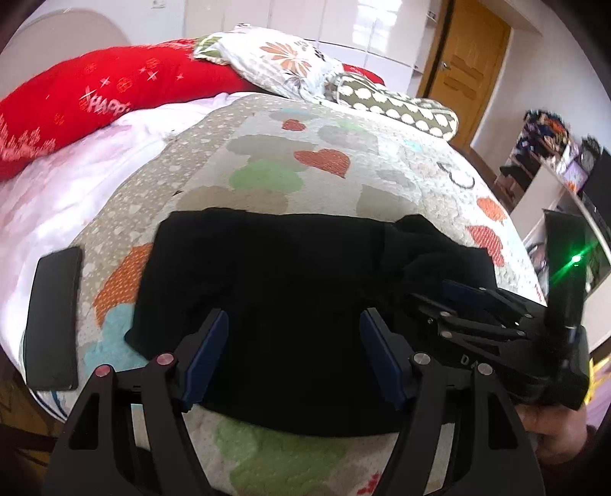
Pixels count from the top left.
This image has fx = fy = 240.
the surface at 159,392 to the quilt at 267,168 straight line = 315 mm.
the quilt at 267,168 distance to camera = 324 mm.
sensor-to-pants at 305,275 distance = 170 mm.
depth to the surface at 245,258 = 164 mm.
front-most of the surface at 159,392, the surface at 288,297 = The surface at 159,392.
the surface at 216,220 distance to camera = 172 mm.
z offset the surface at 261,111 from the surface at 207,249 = 302 mm.
